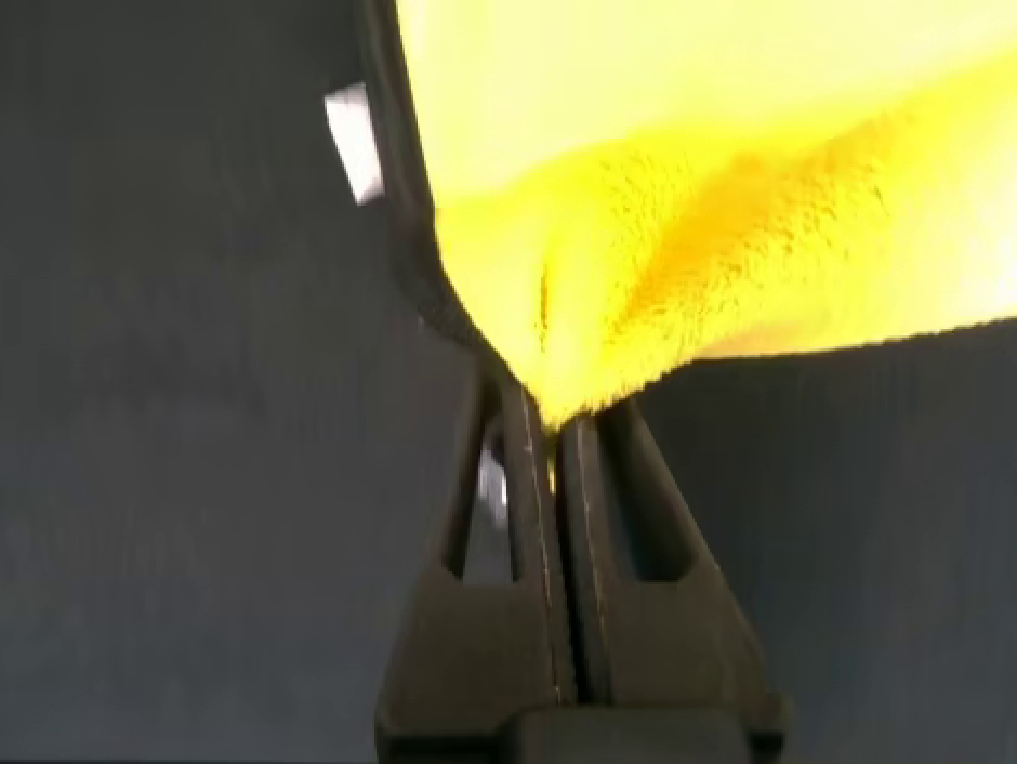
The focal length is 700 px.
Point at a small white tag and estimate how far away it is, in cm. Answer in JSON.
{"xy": [345, 104], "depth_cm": 20.1}
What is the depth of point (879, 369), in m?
0.235
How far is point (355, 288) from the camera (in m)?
0.218
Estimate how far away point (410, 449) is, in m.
0.236
